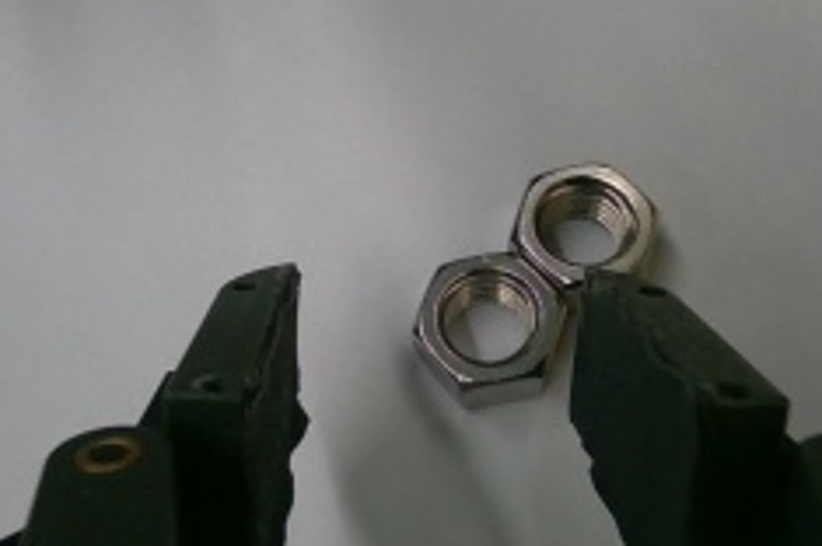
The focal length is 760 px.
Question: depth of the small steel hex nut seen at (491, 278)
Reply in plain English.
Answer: Somewhere near 12 centimetres.

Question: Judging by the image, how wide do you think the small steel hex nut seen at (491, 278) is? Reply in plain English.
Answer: Approximately 2 centimetres.

